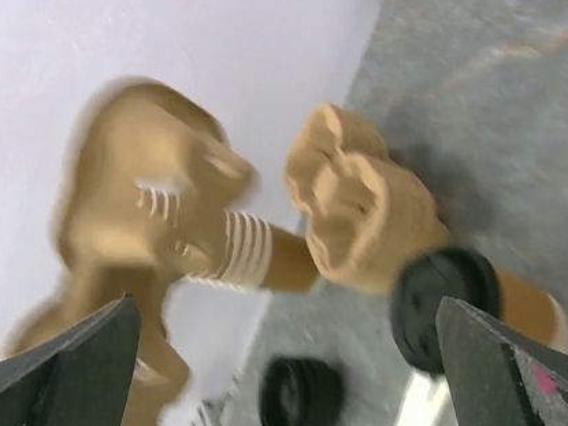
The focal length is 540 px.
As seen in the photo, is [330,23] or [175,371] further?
[330,23]

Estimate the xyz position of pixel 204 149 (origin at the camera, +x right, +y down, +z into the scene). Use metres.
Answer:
(-0.037, -0.029, 0.251)

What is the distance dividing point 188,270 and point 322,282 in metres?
0.40

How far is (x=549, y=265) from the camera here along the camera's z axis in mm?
388

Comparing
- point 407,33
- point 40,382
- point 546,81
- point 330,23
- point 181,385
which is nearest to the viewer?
point 40,382

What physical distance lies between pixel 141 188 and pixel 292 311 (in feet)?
1.57

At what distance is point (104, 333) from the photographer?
12.1 cm

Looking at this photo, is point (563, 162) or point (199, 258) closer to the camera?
point (199, 258)

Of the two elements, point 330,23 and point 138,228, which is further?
point 330,23

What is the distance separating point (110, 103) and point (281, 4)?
53.2 centimetres

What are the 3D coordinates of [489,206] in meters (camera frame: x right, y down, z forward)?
(0.176, -0.006, 0.455)

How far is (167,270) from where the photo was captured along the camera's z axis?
0.26 m

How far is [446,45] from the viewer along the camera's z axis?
0.56m

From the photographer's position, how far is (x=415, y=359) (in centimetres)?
33.8

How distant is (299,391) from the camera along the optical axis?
1.742 feet

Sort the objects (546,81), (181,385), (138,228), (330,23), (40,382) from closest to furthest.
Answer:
(40,382) → (138,228) → (181,385) → (546,81) → (330,23)

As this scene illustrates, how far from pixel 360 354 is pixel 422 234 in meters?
0.17

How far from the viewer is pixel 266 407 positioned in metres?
0.58

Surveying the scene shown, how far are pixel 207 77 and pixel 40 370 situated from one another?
66.9 cm

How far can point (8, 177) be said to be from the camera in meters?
0.67

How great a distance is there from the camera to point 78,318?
24.4 cm

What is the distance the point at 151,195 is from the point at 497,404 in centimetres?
18.3

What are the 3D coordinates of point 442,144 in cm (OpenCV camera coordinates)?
(15.7, -6.7, 52.7)
